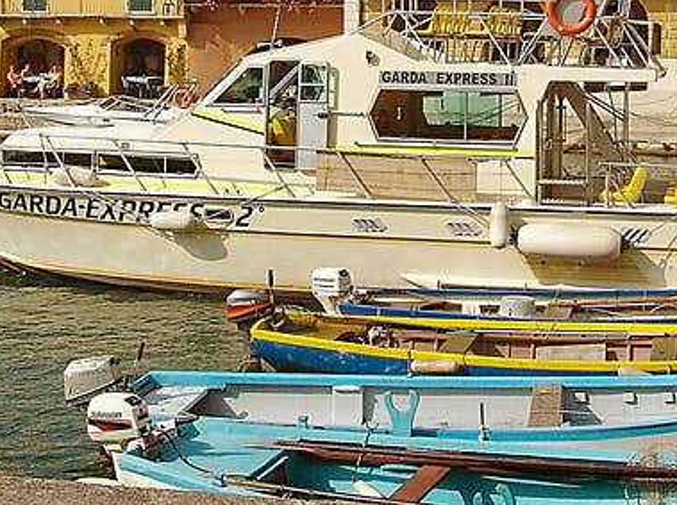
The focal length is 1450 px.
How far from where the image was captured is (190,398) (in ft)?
31.9

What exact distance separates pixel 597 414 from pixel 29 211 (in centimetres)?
1040

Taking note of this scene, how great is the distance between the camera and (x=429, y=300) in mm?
14251

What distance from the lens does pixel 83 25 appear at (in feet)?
151

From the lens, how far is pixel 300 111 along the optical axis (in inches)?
680

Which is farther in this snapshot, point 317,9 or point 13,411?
point 317,9

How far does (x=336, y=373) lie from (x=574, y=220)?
18.0 feet

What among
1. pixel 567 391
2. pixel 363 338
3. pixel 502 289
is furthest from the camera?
pixel 502 289

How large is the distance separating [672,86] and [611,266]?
72.2ft

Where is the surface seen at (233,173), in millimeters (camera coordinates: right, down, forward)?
(-1265, -947, 17512)

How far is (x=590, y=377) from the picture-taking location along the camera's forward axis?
10.0 m

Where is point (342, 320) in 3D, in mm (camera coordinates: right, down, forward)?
(34, 588, 12819)

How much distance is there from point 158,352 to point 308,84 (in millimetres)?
3835

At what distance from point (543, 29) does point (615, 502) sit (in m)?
10.5

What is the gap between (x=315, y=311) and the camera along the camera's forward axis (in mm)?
14869

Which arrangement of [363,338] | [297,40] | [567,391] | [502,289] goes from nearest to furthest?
[567,391], [363,338], [502,289], [297,40]

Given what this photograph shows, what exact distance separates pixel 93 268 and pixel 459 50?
19.4 feet

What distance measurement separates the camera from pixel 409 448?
8.36 meters

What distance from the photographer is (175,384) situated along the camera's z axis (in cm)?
1009

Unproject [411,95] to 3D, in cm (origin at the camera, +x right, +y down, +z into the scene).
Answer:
(87, -187, 1721)

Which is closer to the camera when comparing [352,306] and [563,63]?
[352,306]

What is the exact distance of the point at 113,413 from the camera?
8988mm
